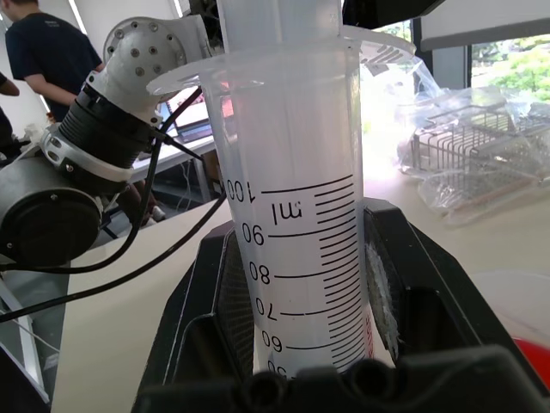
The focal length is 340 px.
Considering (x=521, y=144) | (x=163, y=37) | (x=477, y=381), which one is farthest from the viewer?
(x=521, y=144)

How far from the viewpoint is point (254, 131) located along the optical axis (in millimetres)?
70

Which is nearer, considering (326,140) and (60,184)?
(326,140)

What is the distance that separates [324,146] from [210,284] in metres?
0.04

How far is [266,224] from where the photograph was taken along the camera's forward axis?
0.246 feet

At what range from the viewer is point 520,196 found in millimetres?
461

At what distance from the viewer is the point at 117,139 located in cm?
23.8

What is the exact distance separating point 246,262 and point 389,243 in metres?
0.03

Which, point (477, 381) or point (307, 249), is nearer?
point (477, 381)

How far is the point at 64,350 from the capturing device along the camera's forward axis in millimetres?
342

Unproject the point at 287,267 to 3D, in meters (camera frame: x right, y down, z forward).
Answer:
(0.004, 0.014, 0.077)

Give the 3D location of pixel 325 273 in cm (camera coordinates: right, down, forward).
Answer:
(1.3, 1.5, 7.9)

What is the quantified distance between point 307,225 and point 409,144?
1.606 feet

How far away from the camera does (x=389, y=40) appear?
0.242 feet

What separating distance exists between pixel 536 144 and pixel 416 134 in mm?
147

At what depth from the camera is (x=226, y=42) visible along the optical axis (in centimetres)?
7.5

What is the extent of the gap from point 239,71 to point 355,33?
0.083ft

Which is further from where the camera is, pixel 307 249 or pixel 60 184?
pixel 60 184

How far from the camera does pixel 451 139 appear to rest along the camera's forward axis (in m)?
0.47

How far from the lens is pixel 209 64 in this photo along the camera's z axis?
0.07 metres

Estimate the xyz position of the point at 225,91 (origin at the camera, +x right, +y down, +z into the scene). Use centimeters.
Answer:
(-0.9, -2.4, 7.1)

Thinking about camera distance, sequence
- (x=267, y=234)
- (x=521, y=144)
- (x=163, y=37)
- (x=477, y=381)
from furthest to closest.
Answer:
(x=521, y=144), (x=163, y=37), (x=267, y=234), (x=477, y=381)
